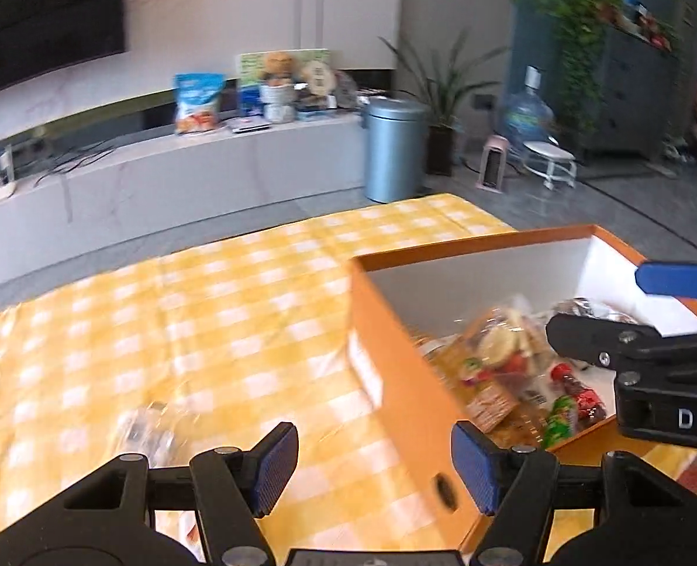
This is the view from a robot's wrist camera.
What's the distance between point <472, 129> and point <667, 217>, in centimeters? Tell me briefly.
distance from point <472, 129> to point <667, 217> is roughly 118.8 centimeters
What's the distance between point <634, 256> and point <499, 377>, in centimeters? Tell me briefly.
distance from point <634, 256> to point <499, 377> is roughly 23.1 centimeters
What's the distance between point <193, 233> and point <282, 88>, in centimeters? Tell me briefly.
distance from point <193, 233> to point <282, 88> is roughly 66.1 centimeters
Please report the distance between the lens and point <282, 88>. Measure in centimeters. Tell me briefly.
Looking through the camera, point <282, 88> is about 160.4 centimeters away.
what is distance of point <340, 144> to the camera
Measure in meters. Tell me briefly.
The z-distance from the camera to point <340, 144> is 1.710 meters.
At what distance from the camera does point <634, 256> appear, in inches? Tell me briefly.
Looking through the camera, point <634, 256> is about 15.2 inches away.
